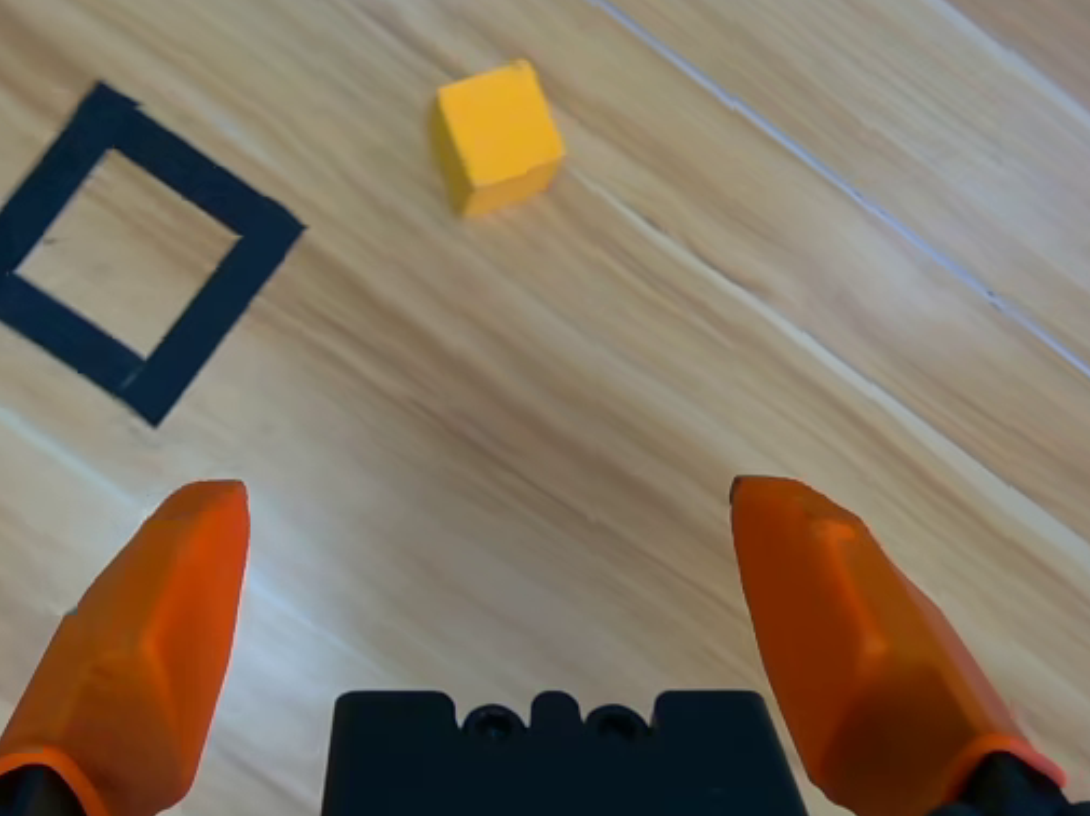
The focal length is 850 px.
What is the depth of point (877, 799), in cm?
10.3
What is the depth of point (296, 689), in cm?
33.8
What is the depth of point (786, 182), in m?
0.368
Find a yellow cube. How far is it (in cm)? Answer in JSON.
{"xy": [495, 134], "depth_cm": 31.5}
